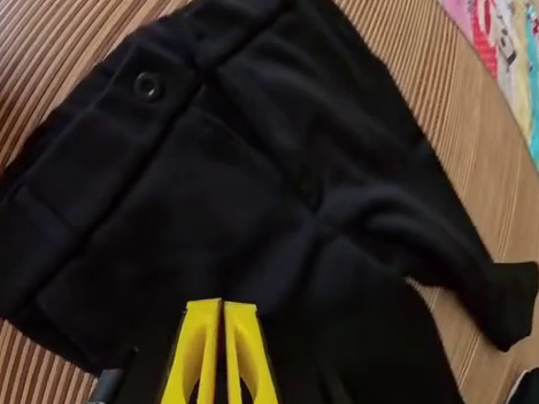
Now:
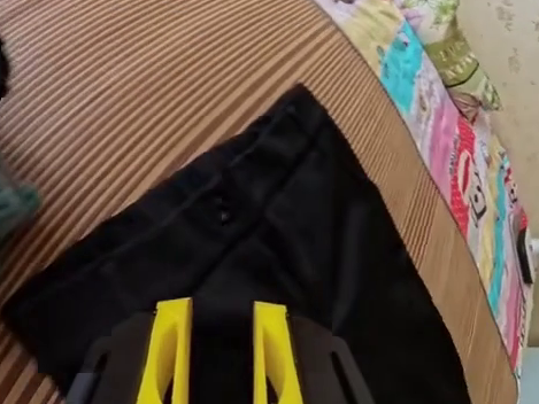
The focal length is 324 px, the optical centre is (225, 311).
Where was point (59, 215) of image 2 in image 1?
[21, 82]
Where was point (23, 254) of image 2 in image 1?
out of view
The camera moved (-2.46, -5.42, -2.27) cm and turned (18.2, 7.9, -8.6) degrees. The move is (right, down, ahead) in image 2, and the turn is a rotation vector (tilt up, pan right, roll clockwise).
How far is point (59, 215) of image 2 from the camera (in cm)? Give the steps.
Match in image 1: (21, 82)
Lens distortion: too large to triangulate
Estimated depth: about 21.4 cm
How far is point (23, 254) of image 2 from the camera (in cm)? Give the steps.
Match in image 1: out of view, so can't triangulate
Estimated depth: about 20.2 cm
